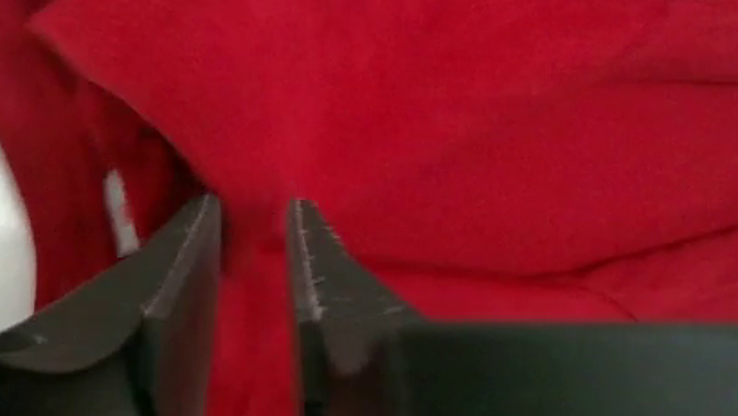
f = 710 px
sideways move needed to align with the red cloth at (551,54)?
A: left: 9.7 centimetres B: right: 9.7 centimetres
B
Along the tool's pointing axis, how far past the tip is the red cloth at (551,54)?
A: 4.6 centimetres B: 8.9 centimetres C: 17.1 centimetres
B
